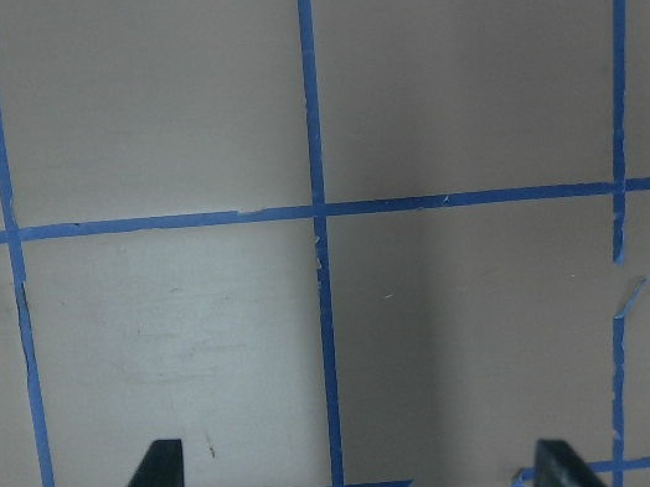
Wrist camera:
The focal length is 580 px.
How far from the camera would you say the spot at pixel (625, 394) is? (in mm)
=> Looks like 493mm.
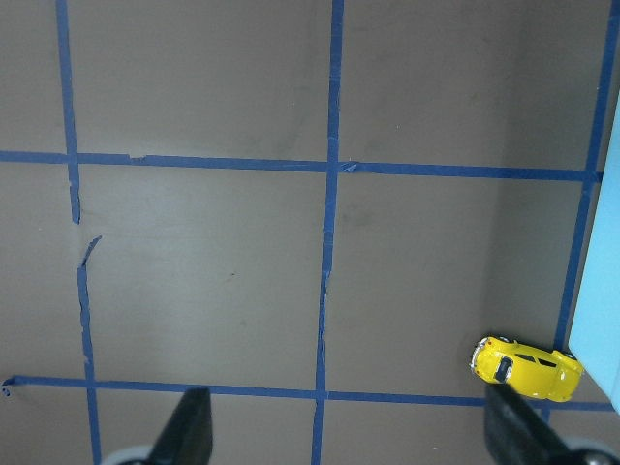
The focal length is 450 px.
How far from the camera would you say the spot at pixel (188, 301) is? (in mm)
=> Looks like 457mm.
